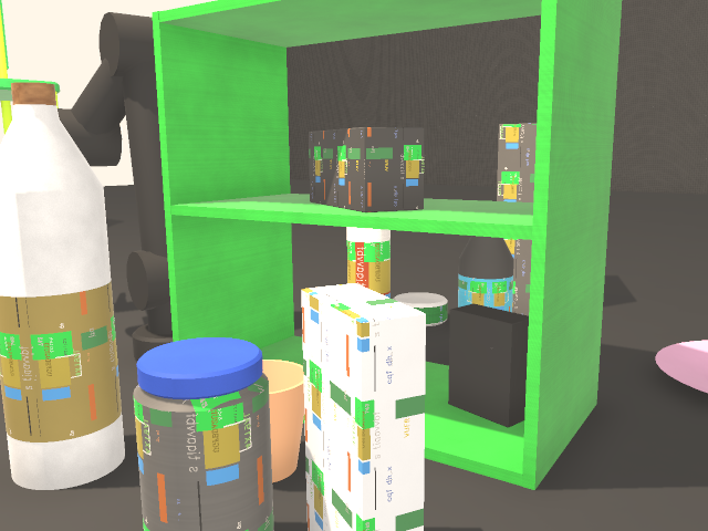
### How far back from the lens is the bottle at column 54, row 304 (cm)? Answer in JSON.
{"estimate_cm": 47.0}

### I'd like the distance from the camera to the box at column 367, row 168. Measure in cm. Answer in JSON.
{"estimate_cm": 55.5}

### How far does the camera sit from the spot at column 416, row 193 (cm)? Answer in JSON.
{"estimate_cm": 58.0}

